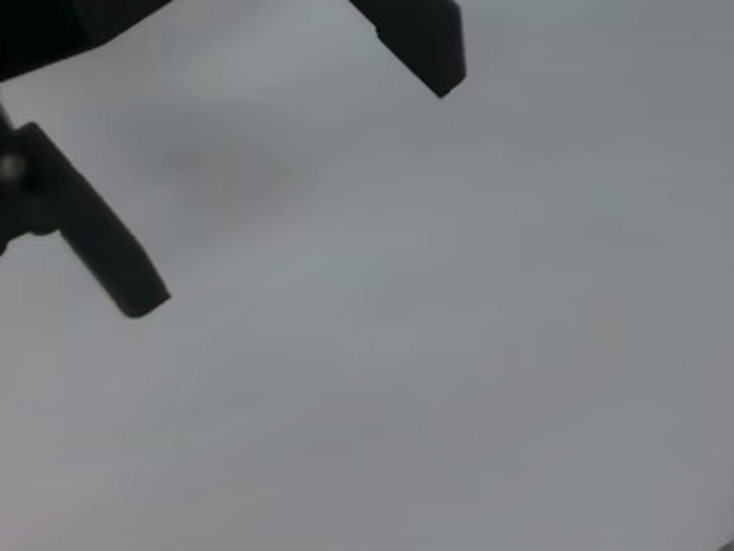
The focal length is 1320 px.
Query: Need depth of pixel (x=70, y=508) from the camera.
Result: 29.5 centimetres.
Query: distance camera pixel (x=335, y=51)
Result: 34.1 centimetres.
Query: Let me know the depth of pixel (x=593, y=315).
Result: 29.2 centimetres.
Query: How far into the scene is pixel (x=88, y=25), counting from the camera?
Result: 21.2 centimetres.
Query: Checking: how far is pixel (x=88, y=25) from pixel (x=566, y=114)?
Result: 14.1 centimetres.
Query: How much is the distance from pixel (x=335, y=51) to pixel (x=258, y=538)?
Result: 12.7 centimetres.
